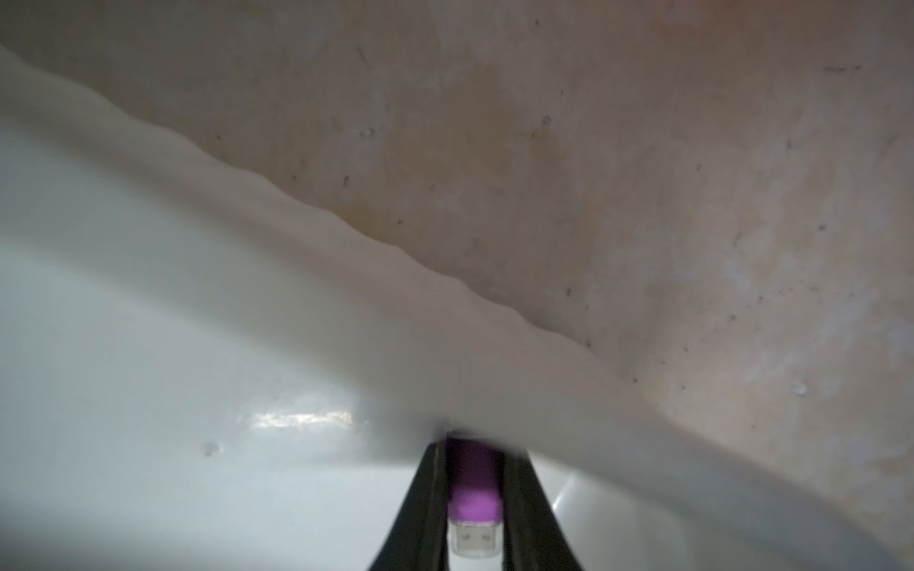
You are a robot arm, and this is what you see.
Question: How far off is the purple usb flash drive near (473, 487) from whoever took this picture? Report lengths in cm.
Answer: It's roughly 8.3 cm from the lens.

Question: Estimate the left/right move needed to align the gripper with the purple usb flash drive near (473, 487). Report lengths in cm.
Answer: 0.2 cm to the right or so.

